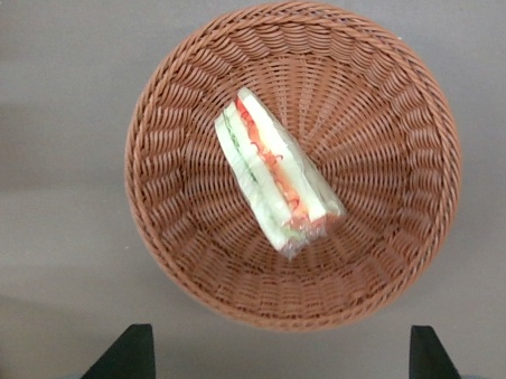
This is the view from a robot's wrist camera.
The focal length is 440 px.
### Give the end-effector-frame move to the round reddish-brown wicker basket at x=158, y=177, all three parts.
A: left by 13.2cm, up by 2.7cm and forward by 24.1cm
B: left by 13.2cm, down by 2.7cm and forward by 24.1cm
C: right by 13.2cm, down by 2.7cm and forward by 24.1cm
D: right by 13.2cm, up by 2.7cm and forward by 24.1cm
A

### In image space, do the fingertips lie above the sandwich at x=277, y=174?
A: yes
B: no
B

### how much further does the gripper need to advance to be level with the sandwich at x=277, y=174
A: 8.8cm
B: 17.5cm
B

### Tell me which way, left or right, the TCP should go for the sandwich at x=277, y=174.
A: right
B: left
B

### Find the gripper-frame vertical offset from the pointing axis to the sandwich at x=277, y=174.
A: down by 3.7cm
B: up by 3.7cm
B

